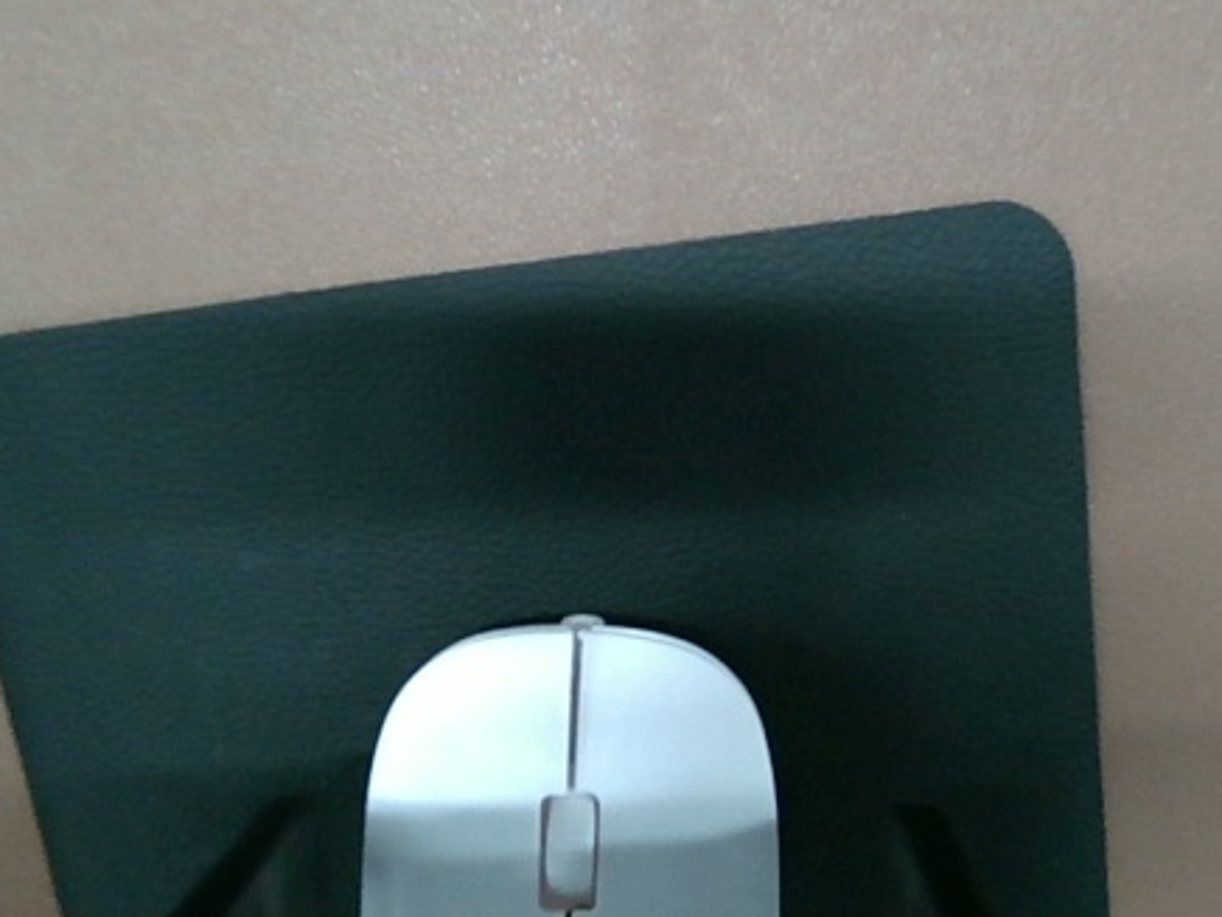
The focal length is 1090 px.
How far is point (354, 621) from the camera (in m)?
0.158
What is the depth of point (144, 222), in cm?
14.8
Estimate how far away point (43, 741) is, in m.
0.161
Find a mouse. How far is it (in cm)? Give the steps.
Location: (567, 879)
Endpoints: (362, 851), (777, 851)
Size in the image = 777 - 362 = 415 px
Physical size ≈ 5.6 cm
Distance = focal length · physical size / size in the image = 1090 · 5.6 / 415 = 14.7 cm
